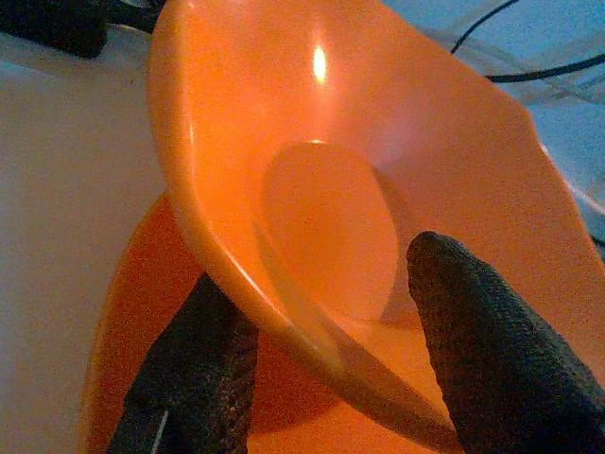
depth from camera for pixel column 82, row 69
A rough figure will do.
Its depth is about 0.17 m.

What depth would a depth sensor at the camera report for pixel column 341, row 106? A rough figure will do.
The depth is 0.16 m.

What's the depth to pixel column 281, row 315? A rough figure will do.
0.06 m.

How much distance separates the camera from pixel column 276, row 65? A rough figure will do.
Depth: 0.13 m.

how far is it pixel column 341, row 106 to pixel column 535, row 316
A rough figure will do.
0.12 m or so.

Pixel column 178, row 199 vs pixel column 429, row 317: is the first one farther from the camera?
no

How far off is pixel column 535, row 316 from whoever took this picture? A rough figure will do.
Roughly 0.07 m from the viewpoint.

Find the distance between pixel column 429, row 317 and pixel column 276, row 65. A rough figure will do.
The distance is about 0.10 m.

